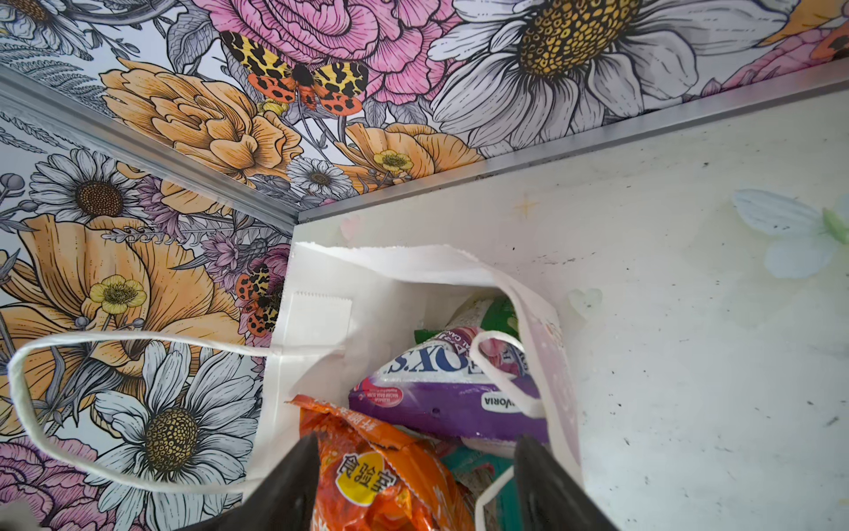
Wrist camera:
Measured from the fingertips, the orange snack packet is 0.06 m away.
